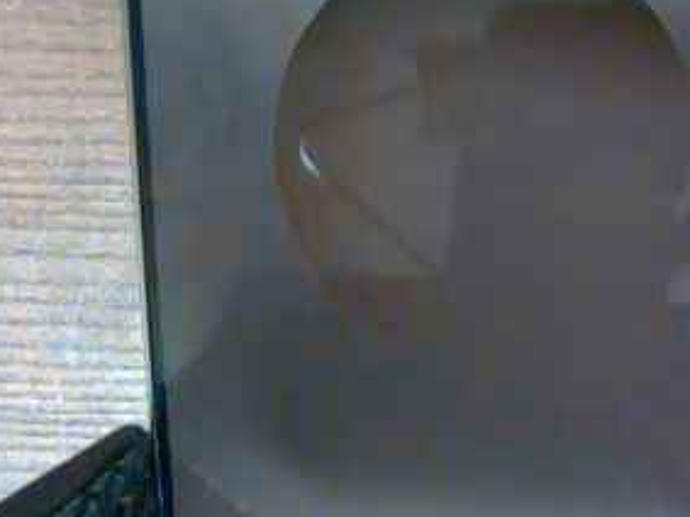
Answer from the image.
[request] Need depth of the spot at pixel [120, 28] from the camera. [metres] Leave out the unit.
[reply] 0.148
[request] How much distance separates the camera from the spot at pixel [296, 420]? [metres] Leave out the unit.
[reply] 0.098
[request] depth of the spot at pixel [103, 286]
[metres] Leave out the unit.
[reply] 0.164
